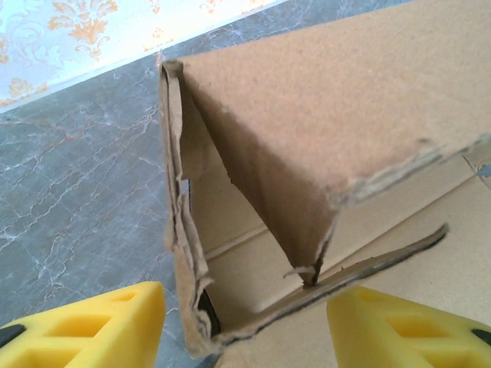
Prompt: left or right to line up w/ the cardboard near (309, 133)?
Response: right

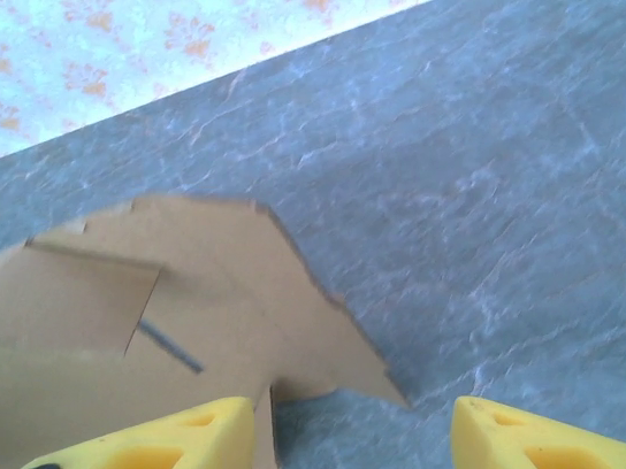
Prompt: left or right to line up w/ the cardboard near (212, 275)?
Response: left

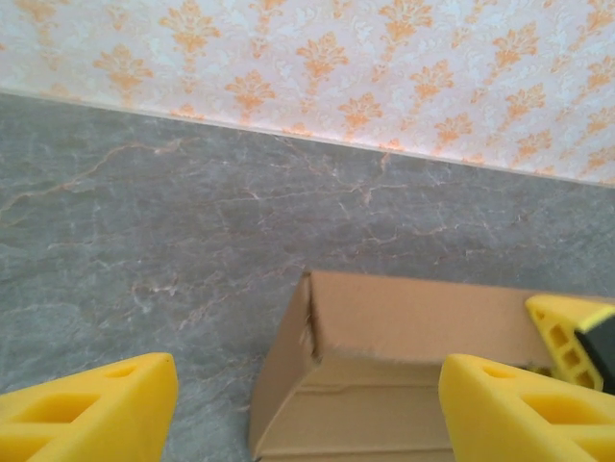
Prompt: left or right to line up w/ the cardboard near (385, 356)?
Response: right

